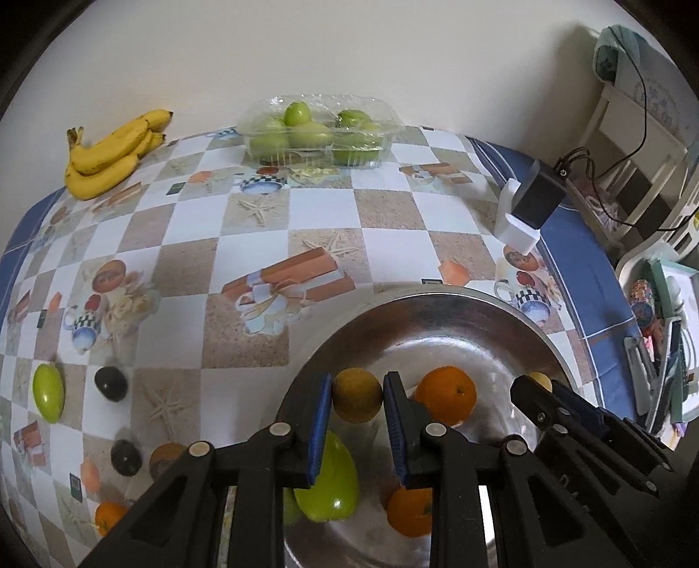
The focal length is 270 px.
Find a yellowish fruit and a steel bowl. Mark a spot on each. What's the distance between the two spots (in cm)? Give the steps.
Yellowish fruit: pixel (358, 395), depth ≈ 11.7 cm
Steel bowl: pixel (413, 330), depth ≈ 19.0 cm
Gap in the image plane ≈ 4.7 cm
Depth gap = 19.0 − 11.7 = 7.3 cm
Total distance = √(gap in the image plane² + depth gap²) = √(4.7² + 7.3²) = 8.7 cm
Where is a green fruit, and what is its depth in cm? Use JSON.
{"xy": [331, 500], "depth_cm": 11.4}
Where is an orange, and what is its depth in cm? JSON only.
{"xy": [448, 391], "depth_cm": 14.6}
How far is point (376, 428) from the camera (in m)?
0.163
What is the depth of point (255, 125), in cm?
25.0
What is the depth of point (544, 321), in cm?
22.0
